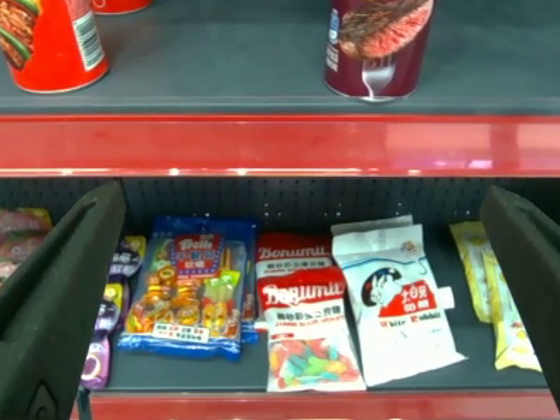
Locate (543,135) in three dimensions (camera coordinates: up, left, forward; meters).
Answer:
(0.049, -0.173, 0.308)

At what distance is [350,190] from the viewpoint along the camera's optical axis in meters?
0.75

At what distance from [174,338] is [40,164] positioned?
0.35 m

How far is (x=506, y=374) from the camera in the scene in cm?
61.2

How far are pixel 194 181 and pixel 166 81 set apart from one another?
1.314ft

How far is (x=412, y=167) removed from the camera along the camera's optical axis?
313 millimetres

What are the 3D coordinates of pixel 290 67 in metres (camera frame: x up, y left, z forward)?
(0.105, -0.008, 0.347)

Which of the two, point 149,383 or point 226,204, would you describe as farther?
point 226,204

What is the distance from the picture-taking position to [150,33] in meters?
0.40

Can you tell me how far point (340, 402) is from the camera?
59.2 centimetres

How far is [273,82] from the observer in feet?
1.08

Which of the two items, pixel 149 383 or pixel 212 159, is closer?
pixel 212 159

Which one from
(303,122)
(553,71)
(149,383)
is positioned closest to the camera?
(303,122)

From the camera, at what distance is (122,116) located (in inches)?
11.91

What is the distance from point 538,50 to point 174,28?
300mm

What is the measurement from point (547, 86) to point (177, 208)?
21.97 inches

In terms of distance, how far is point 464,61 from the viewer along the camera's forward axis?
0.36 m

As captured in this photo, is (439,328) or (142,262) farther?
(142,262)

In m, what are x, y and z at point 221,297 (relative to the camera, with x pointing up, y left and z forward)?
(-0.124, 0.082, 0.649)

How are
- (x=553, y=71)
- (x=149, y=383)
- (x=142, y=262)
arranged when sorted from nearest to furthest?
(x=553, y=71) → (x=149, y=383) → (x=142, y=262)

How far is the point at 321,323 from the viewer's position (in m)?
0.62

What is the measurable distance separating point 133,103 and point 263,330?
417 millimetres

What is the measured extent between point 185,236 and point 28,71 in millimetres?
430
